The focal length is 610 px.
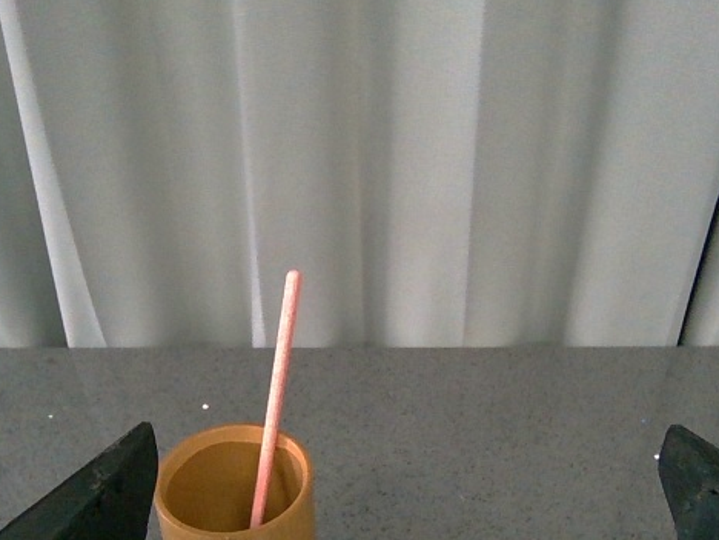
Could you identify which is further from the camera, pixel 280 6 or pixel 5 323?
pixel 5 323

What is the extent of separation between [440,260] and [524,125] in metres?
0.146

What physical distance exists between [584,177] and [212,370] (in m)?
0.407

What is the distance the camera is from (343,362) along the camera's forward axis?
0.622 m

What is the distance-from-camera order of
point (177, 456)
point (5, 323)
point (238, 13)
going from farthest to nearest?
point (5, 323)
point (238, 13)
point (177, 456)

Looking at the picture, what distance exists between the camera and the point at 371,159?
1.897 feet

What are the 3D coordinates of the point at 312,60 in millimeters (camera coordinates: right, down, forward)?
(-40, -175, 523)

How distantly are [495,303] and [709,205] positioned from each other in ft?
0.719

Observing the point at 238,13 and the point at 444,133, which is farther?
the point at 444,133

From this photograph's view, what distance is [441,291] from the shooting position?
616 millimetres

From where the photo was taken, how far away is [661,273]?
2.012 feet

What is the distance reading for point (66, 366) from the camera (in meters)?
0.616

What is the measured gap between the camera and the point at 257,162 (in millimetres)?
550

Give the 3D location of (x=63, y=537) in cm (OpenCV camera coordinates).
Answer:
(-3.6, 3.3, 7.2)

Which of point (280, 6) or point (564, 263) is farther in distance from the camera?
point (564, 263)

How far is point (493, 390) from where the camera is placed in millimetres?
581

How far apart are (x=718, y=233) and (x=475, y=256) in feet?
0.797

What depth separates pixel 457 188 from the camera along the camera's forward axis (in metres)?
0.563

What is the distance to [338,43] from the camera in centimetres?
52.6

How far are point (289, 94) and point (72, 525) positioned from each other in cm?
49.2

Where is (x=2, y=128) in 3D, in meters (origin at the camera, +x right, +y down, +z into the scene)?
(-0.337, -0.134, 0.574)

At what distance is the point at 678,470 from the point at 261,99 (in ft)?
1.593

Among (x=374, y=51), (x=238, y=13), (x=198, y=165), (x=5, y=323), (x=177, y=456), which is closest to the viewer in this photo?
(x=177, y=456)
